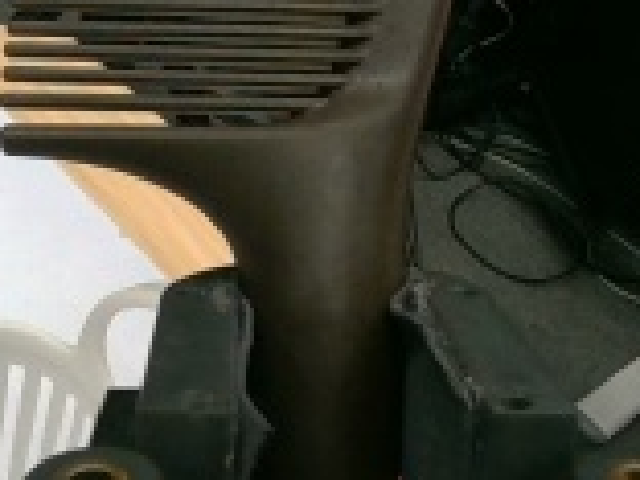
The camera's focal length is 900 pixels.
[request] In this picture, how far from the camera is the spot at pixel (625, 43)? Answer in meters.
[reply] About 1.574 meters.
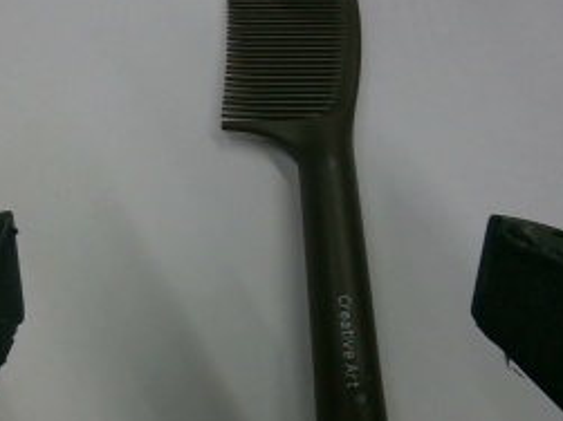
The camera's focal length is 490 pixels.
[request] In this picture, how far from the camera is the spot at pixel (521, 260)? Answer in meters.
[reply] About 0.087 meters.
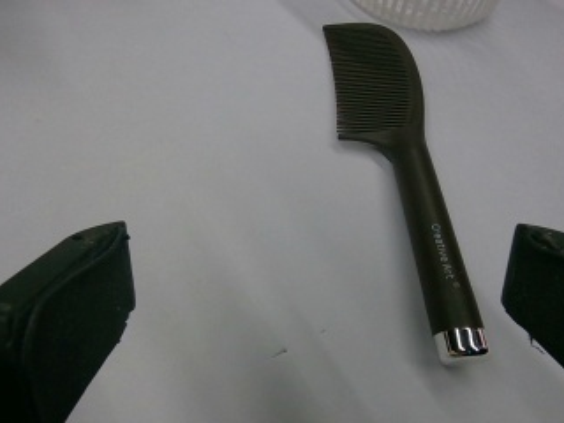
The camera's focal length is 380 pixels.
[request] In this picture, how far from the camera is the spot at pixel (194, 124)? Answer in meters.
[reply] About 0.212 meters.
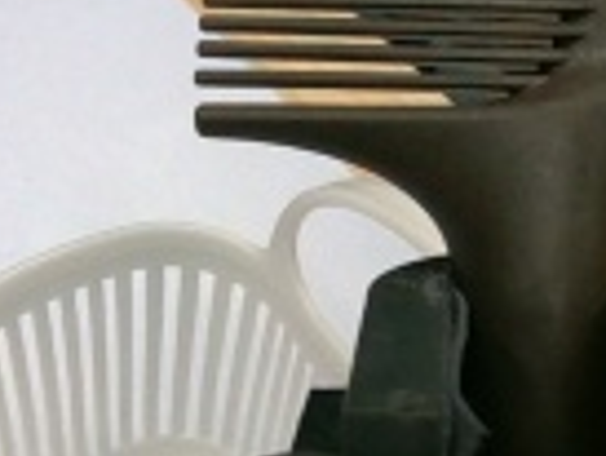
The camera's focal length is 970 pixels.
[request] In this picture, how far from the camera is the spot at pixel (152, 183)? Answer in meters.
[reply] About 0.380 meters.
